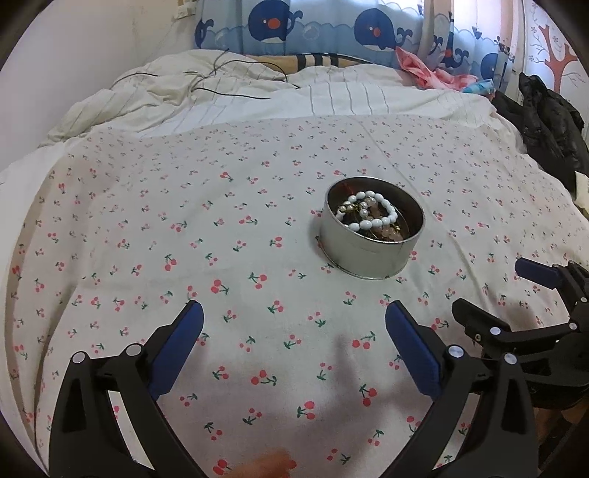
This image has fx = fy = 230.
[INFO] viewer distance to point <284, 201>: 25.8 cm.
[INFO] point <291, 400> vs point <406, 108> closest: Point <291, 400>.
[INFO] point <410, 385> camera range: 12.7 cm.
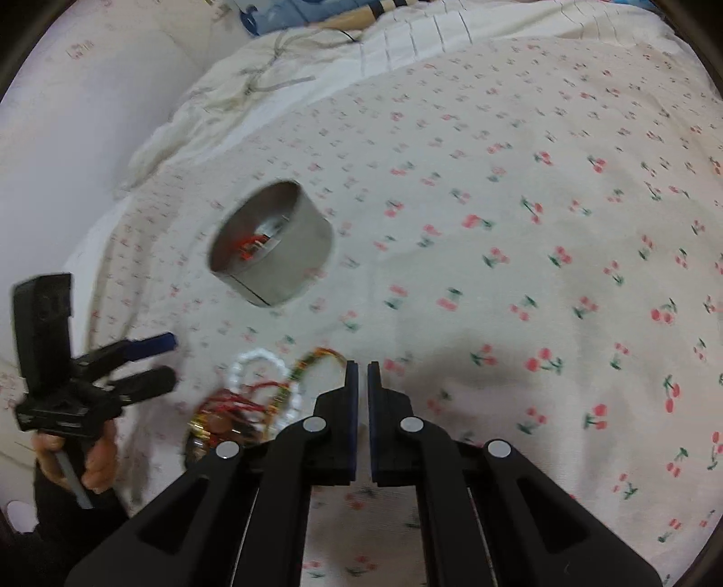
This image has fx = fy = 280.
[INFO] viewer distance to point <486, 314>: 13.0 cm.
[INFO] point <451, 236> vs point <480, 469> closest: Point <480, 469>.
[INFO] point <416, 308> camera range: 14.9 cm.
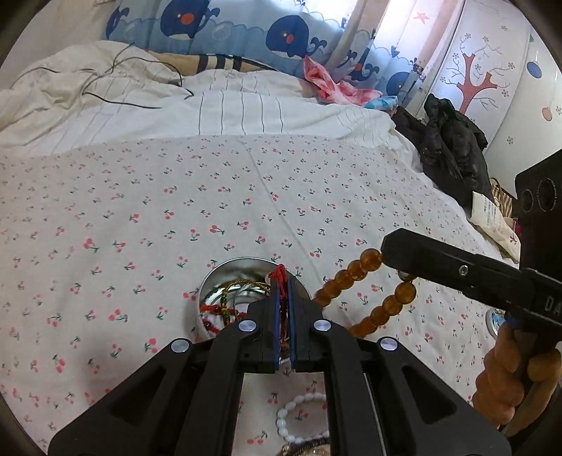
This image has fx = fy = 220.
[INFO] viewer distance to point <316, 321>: 8.3 cm.
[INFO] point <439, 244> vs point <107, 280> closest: Point <439, 244>.
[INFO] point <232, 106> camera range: 48.0 cm.
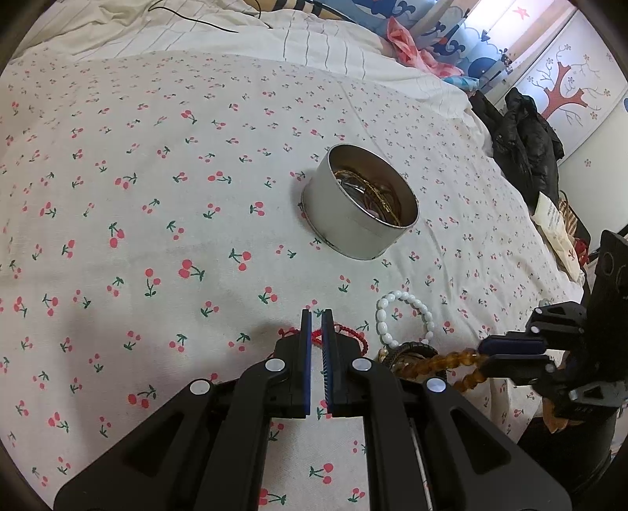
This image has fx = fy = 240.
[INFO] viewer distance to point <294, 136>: 24.9 cm.
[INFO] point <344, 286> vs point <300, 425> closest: Point <300, 425>.
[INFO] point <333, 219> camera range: 18.2 cm.
